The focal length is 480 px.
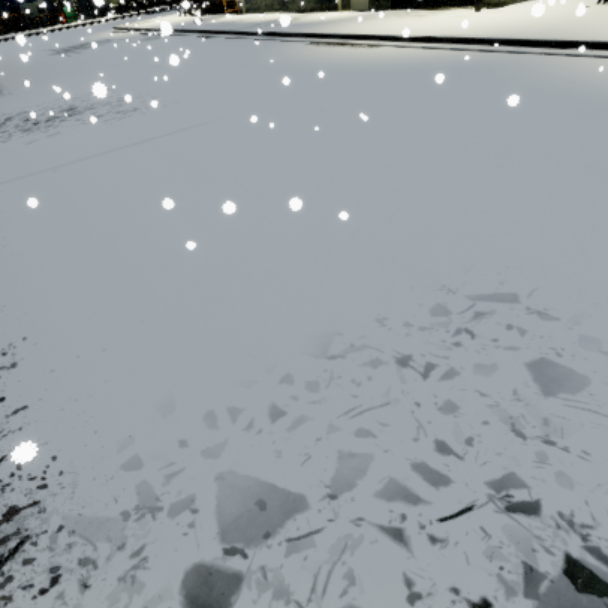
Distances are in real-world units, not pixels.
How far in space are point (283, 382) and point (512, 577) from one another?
216 centimetres

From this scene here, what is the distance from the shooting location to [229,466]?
339 cm

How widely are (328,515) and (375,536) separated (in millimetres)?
323

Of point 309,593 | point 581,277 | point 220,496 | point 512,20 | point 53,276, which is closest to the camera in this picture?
point 309,593

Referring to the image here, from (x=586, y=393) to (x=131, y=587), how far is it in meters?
3.45

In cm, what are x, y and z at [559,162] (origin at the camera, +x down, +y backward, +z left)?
(-203, -740, -372)

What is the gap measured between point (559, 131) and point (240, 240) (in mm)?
5893

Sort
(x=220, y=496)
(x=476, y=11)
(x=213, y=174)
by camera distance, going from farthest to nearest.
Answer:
(x=476, y=11), (x=213, y=174), (x=220, y=496)

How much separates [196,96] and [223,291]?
37.3 feet

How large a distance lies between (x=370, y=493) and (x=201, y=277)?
137 inches

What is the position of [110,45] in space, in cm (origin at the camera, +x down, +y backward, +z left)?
(-1630, -3163, 1246)

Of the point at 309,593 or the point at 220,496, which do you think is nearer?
the point at 309,593

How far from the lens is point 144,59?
934 inches

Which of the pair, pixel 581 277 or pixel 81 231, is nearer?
pixel 581 277

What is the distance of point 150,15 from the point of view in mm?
53363

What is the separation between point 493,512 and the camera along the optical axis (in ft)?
9.53

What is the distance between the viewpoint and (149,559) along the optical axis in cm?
285

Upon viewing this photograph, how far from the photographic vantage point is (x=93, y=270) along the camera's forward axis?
6.21 m

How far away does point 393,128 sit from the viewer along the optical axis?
9787mm

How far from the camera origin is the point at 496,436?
11.1 ft

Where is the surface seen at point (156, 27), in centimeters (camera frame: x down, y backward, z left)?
(-1900, -3470, 1035)

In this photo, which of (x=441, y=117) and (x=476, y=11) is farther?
(x=476, y=11)

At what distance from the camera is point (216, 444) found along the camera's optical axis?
358 centimetres
